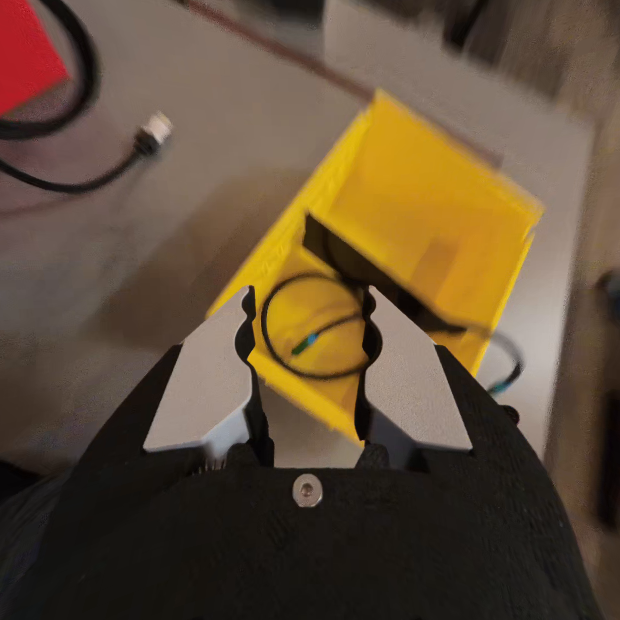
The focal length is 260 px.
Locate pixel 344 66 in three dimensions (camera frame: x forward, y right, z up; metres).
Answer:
(0.399, 0.053, 0.373)

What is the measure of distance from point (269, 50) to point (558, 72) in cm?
229.1

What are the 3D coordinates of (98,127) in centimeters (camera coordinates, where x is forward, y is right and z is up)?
(31.6, -25.7, 22.2)

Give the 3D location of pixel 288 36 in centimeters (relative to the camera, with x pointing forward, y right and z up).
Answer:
(39.1, -3.2, 41.1)

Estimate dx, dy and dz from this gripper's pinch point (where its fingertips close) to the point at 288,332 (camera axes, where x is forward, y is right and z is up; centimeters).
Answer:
(15.1, -2.5, -4.0)

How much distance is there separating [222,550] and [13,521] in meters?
0.26

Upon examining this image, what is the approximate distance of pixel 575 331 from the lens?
1259 millimetres

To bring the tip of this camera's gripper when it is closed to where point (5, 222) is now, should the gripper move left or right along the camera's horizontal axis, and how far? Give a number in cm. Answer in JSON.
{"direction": "left", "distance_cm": 32.4}

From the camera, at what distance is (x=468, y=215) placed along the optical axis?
0.31 meters

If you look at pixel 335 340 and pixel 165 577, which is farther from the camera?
pixel 335 340

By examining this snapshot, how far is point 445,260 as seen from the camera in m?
0.36

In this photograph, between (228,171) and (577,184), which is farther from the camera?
(577,184)

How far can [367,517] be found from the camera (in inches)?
1.83

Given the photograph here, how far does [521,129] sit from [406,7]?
5.837 feet

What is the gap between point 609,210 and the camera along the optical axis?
4.786 feet

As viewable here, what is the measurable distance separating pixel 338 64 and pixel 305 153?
0.562 feet

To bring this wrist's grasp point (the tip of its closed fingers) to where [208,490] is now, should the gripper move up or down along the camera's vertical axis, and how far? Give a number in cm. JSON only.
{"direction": "down", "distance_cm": 4.8}

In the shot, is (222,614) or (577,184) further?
(577,184)

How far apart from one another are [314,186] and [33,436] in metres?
0.35

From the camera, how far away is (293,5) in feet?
1.25

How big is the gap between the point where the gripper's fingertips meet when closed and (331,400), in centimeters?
19.0

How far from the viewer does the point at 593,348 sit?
1.26 meters

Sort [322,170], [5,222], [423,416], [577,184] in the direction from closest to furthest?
[423,416]
[322,170]
[5,222]
[577,184]

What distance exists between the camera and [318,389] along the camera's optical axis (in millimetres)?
298

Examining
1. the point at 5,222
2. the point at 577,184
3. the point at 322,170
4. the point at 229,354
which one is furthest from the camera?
the point at 577,184

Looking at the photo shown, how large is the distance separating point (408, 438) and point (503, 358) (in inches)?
14.71

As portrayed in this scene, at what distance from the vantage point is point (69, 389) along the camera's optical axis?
10.12 inches
